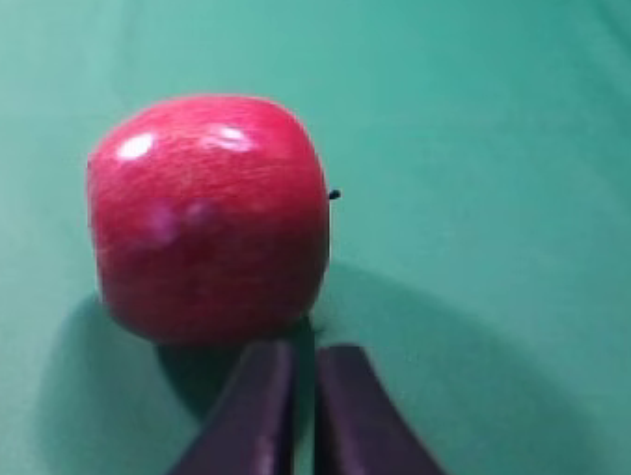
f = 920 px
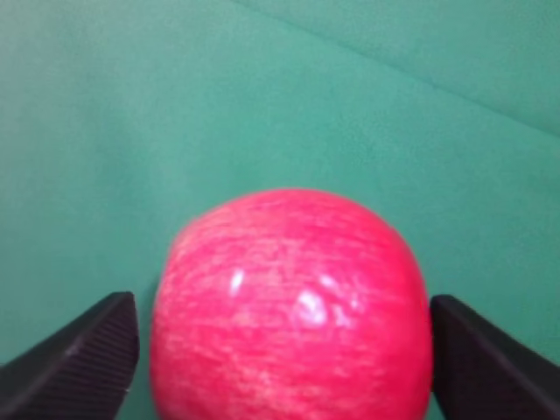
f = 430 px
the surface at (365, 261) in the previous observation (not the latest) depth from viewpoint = 32.5 centimetres
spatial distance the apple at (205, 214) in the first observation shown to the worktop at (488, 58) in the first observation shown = 22.8 centimetres
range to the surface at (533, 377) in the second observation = 7.8 centimetres
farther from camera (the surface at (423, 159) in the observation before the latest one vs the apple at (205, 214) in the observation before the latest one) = The surface at (423, 159) in the observation before the latest one
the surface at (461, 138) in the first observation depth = 37.9 centimetres
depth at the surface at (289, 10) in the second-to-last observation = 45.9 centimetres
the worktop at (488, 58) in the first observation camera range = 42.6 centimetres
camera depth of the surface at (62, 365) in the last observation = 8.2 centimetres
